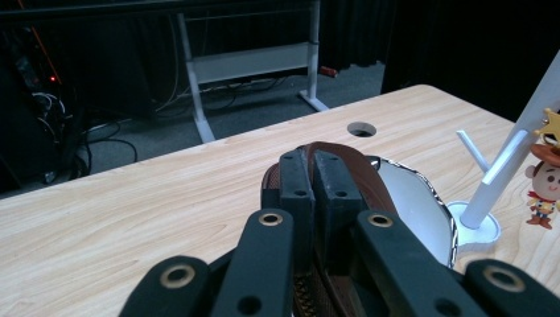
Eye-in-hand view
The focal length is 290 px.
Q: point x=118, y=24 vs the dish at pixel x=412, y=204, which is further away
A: point x=118, y=24
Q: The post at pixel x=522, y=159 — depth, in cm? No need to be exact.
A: about 25 centimetres
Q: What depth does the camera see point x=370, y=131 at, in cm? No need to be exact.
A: about 49 centimetres
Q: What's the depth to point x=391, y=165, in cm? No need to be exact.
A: about 25 centimetres
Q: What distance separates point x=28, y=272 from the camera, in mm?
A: about 291 millimetres
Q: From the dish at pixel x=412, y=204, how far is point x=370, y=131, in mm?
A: about 257 millimetres
